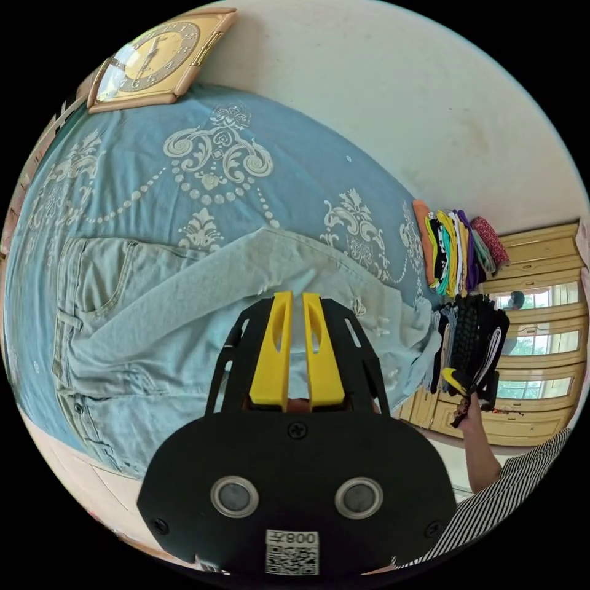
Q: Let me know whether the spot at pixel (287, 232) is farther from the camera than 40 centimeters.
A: No.
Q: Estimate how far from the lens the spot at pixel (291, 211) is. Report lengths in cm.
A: Maybe 27.3 centimeters.
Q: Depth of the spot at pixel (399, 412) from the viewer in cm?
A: The camera is 125.5 centimeters from the spot at pixel (399, 412).
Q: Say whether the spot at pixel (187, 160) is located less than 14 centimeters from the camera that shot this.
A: No.
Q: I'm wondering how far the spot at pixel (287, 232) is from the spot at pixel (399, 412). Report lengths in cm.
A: My estimate is 184.1 centimeters.
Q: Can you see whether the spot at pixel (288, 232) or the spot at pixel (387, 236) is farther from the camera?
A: I think the spot at pixel (387, 236).
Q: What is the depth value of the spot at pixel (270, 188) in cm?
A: The depth is 25.4 centimeters.
